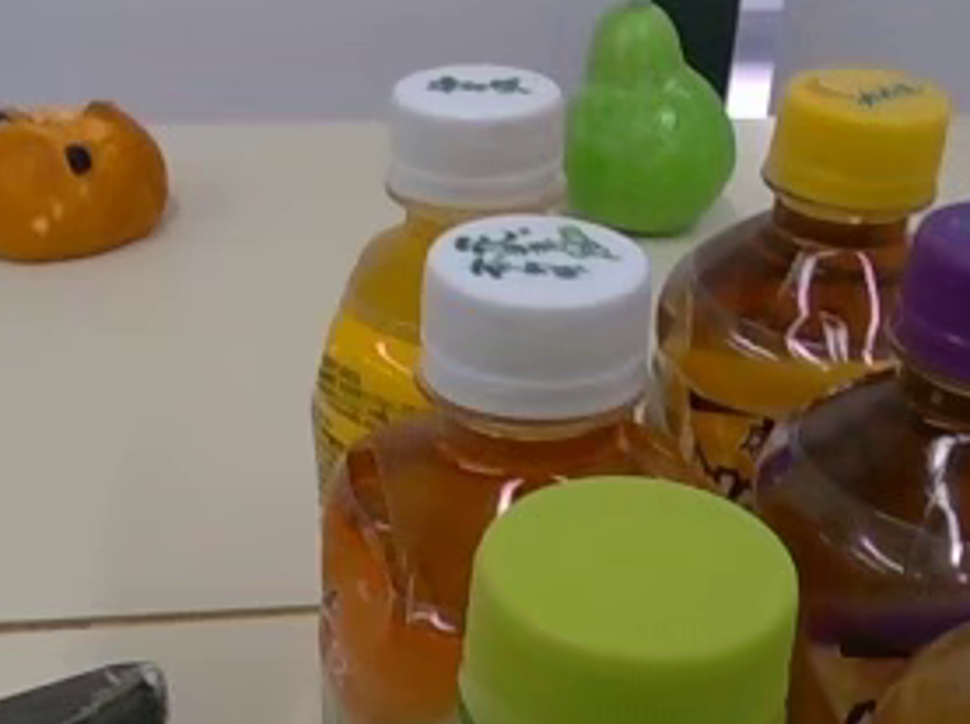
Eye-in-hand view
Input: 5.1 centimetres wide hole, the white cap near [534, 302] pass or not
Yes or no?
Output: Yes
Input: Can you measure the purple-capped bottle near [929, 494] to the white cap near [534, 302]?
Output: It comes to 6.6 centimetres.
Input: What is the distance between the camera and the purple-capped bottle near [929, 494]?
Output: The depth is 19.5 centimetres.
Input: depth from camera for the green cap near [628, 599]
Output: About 12.2 centimetres.
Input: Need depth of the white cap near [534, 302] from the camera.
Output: 17.0 centimetres.
